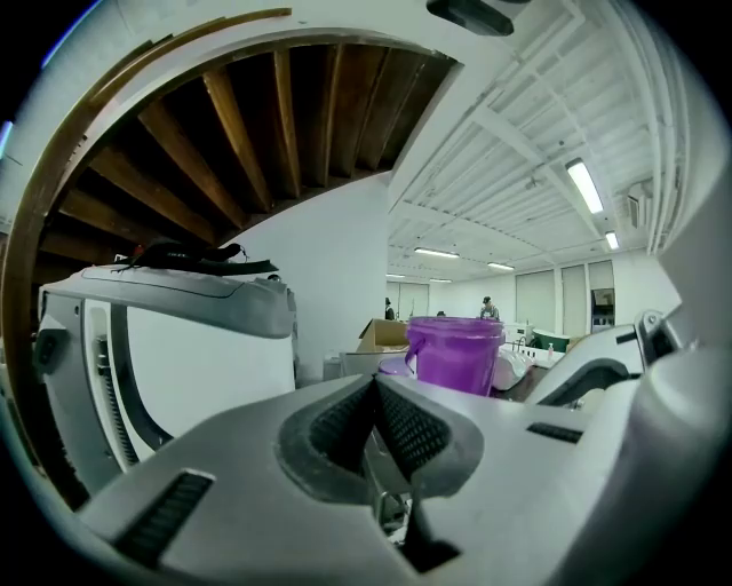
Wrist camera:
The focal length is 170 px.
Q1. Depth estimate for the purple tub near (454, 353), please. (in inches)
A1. It's 8.3 inches away.

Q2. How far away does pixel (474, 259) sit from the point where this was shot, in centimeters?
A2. 407.0 centimeters, roughly.

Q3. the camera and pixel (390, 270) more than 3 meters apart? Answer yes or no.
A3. Yes.

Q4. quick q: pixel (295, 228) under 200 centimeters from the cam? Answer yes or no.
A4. Yes.

